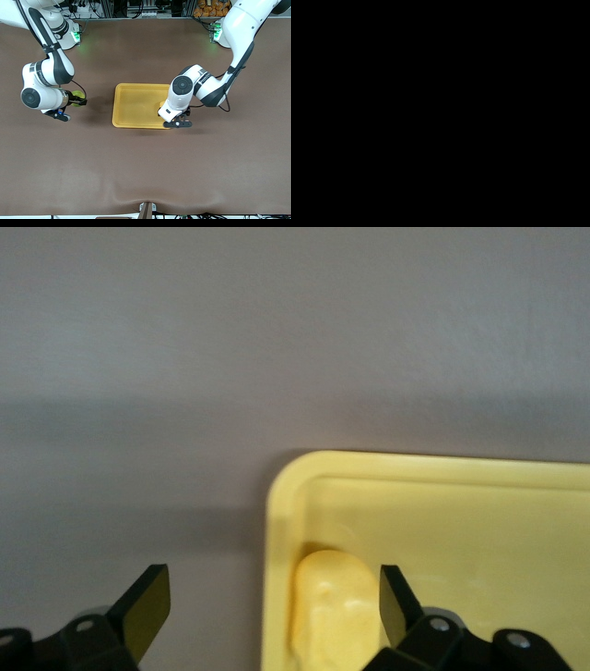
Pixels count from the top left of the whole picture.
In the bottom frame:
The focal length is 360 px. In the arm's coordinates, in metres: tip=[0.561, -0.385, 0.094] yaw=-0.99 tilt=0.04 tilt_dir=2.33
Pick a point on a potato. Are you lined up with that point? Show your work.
Potato: at (333, 609)
Going straight down, the gripper lands at: (286, 534)
Gap right in the image ≈ 0.028 m
Gap up in the image ≈ -0.039 m
Image right, in the arm's axes = (cos(yaw), sin(yaw)) = (cos(-0.99), sin(-0.99)) = (0.549, -0.836)
Image up, in the arm's axes = (-sin(yaw), cos(yaw)) = (0.836, 0.549)
Move = gap right · image right + gap up · image up = 0.028 · (0.549, -0.836) + (-0.039) · (0.836, 0.549) = (-0.017, -0.045) m
Goal = tip + move = (0.561, -0.385) + (-0.017, -0.045) = (0.544, -0.430) m
Distance to move = √((-0.017)² + (-0.045)²) = 0.048 m
Lined up (within 0.02 m)? 0.048 ≥ 0.02, so no
